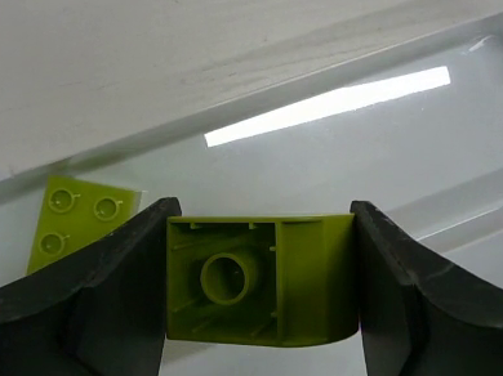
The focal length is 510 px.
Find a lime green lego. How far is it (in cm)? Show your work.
Location: (252, 281)
Edge pixels: (260, 218), (262, 344)
Apparent span = √((262 - 260)² + (344 - 218)²) = 126 px
Real span ≈ 3.1 cm
Distance from the camera = focal length × real span / apparent span = 510 × 3.1 / 126 = 12.5 cm
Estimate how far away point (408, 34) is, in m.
0.23
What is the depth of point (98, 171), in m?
0.20
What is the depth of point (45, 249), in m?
0.18
